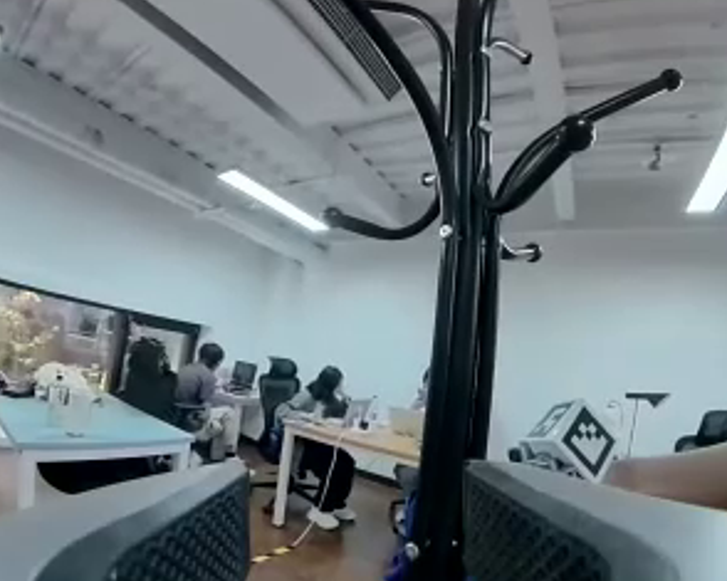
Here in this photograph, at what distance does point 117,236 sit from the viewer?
3.17 metres

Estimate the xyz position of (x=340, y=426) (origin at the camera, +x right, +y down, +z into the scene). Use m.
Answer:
(-0.155, 0.909, 2.398)

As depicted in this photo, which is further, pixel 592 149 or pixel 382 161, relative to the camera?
pixel 382 161

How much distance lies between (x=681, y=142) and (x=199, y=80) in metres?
3.26

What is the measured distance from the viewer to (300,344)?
4249 mm

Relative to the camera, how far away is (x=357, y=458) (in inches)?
142.11

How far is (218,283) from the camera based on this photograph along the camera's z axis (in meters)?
4.18

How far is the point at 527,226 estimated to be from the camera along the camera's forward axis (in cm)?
326.4

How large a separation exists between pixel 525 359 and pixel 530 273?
767 mm

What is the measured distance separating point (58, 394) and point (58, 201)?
238.5 centimetres

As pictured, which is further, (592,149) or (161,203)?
(161,203)

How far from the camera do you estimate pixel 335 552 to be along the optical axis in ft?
6.81

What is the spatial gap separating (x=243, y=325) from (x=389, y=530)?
9.738 ft

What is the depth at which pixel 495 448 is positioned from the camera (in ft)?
9.66

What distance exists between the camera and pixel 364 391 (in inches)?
145.56

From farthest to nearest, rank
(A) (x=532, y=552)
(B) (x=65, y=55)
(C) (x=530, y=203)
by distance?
(C) (x=530, y=203), (B) (x=65, y=55), (A) (x=532, y=552)

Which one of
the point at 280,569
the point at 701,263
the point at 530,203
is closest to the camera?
the point at 280,569

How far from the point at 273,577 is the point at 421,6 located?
309.7 cm

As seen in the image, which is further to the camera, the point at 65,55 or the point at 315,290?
the point at 315,290

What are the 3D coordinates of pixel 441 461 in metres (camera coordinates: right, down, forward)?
(0.055, 0.120, 0.247)

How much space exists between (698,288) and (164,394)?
152.61 inches

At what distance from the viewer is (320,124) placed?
2676 millimetres

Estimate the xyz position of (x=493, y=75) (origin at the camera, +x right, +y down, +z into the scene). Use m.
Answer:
(0.776, -1.285, 1.985)
